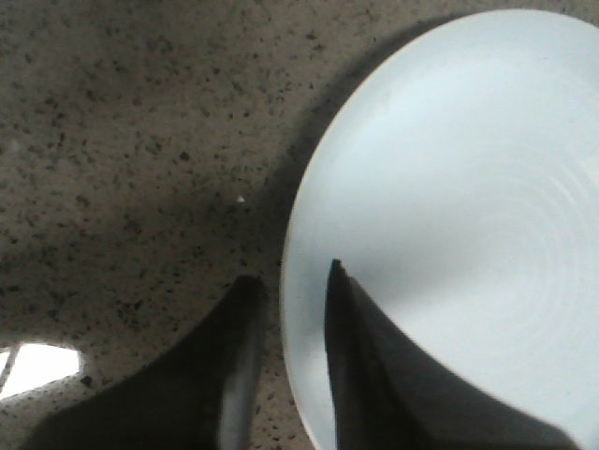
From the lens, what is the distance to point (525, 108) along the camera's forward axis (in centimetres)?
16.9

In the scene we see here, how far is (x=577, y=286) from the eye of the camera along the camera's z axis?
181 millimetres

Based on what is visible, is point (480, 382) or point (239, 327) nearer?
point (239, 327)

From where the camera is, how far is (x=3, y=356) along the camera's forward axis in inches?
5.05

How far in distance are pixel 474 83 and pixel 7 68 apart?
144mm

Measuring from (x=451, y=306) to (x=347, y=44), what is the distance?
0.324ft

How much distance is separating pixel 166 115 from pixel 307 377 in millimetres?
90

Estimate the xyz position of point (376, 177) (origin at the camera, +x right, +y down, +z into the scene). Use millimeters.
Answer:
(26, -9, 155)

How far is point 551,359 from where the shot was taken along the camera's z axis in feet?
0.58

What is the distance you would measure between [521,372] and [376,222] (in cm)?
8.3

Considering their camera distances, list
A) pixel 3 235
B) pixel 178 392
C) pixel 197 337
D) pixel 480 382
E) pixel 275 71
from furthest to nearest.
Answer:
pixel 480 382
pixel 275 71
pixel 3 235
pixel 197 337
pixel 178 392

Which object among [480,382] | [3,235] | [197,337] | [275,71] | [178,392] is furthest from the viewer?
[480,382]

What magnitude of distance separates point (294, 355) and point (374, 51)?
4.02 inches

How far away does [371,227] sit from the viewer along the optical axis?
0.16 metres

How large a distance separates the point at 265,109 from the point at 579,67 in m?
0.12

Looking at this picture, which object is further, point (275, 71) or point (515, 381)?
point (515, 381)

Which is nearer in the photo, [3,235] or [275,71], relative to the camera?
[3,235]

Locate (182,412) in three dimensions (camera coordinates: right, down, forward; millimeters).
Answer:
(-15, 27, 61)

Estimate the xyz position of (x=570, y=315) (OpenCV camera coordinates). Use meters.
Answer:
(0.105, 0.043, 0.180)

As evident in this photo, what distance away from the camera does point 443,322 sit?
0.17 metres

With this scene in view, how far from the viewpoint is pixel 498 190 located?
0.17 metres

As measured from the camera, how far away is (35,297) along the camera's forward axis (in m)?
0.13

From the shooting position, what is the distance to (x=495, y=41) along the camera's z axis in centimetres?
15.3
